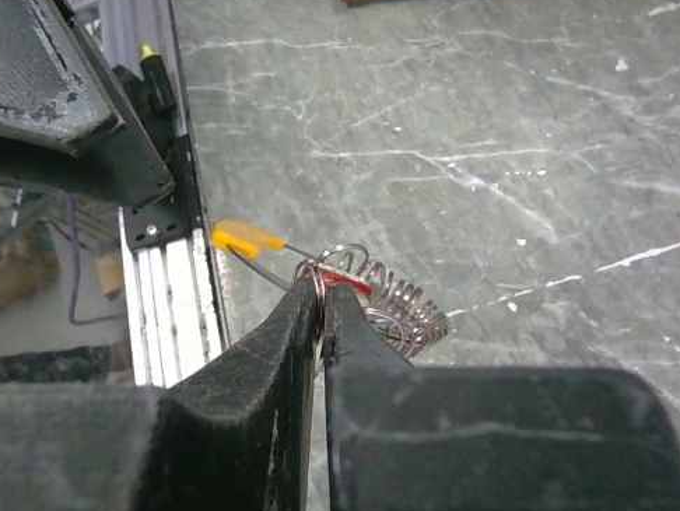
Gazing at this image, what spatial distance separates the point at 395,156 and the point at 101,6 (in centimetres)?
44.0

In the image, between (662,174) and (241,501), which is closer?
(241,501)

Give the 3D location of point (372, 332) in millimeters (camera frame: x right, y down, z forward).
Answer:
(6, 14, 104)

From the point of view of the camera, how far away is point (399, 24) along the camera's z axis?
58.0cm

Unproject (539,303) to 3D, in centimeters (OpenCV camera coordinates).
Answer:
(17.1, 4.1, 47.2)

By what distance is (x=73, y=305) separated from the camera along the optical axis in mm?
571

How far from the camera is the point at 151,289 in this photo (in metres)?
0.553

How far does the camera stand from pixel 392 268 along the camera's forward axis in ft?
1.664

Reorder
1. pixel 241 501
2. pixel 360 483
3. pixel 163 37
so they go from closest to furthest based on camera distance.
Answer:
pixel 360 483, pixel 241 501, pixel 163 37

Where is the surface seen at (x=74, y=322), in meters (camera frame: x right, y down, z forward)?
(-0.270, 0.068, 0.566)

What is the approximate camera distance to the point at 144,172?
146mm

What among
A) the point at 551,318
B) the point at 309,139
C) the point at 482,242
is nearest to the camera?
the point at 551,318

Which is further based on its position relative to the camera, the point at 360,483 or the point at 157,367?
the point at 157,367

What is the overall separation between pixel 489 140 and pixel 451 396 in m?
0.521

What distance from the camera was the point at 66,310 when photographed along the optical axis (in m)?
0.571

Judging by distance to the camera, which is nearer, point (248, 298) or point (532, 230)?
point (532, 230)

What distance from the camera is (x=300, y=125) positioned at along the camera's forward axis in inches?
22.49

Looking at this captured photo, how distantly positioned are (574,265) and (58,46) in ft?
1.448

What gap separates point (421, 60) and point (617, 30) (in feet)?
0.637

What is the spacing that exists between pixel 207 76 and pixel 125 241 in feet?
0.679

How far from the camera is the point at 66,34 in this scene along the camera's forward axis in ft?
0.438

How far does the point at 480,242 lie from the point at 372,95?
19.2 centimetres

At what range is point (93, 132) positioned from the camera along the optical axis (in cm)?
12.6
